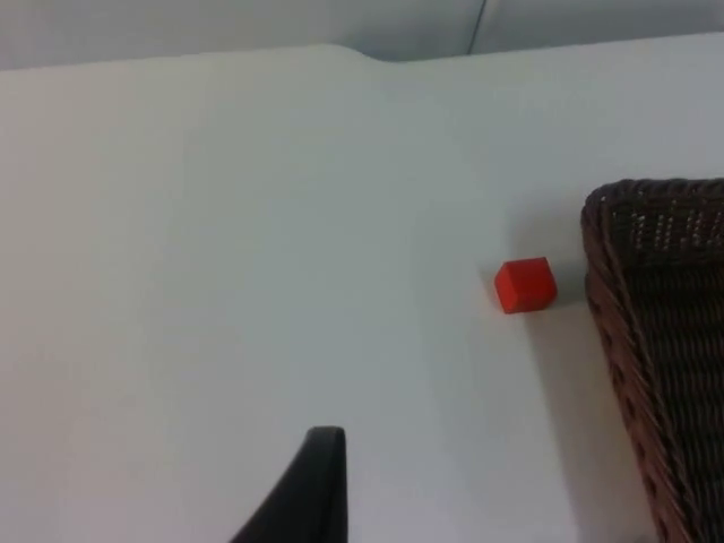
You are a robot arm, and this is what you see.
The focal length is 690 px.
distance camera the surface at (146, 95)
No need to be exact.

53 centimetres

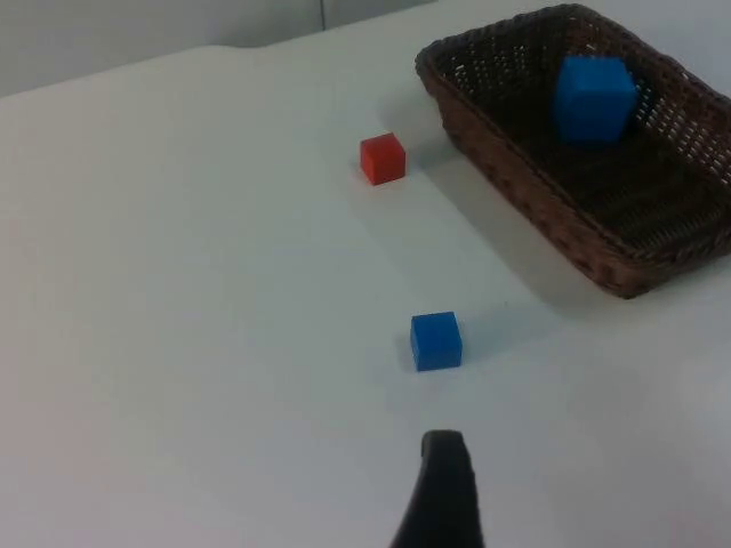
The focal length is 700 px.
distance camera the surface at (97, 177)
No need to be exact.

60 centimetres

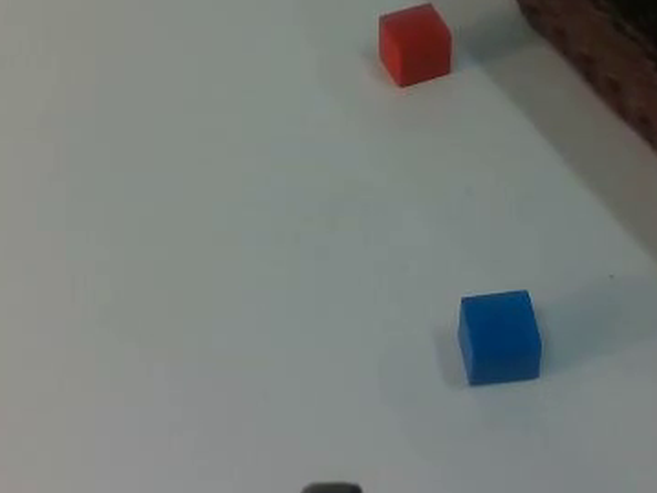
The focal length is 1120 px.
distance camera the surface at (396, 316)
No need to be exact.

49 centimetres

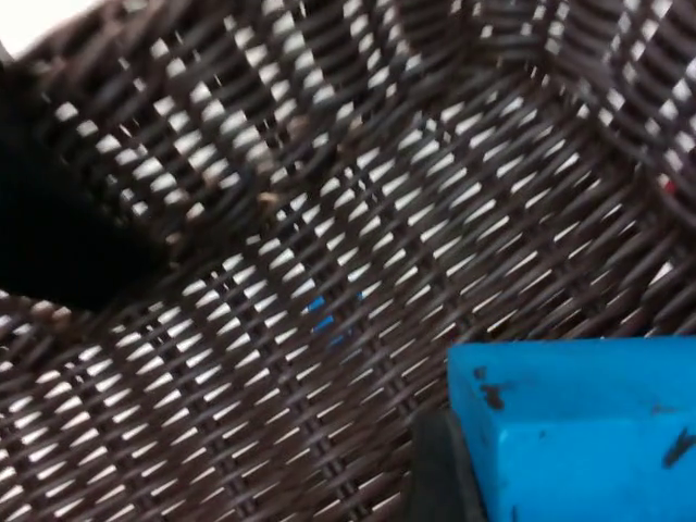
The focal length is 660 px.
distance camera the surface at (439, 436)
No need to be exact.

10 centimetres

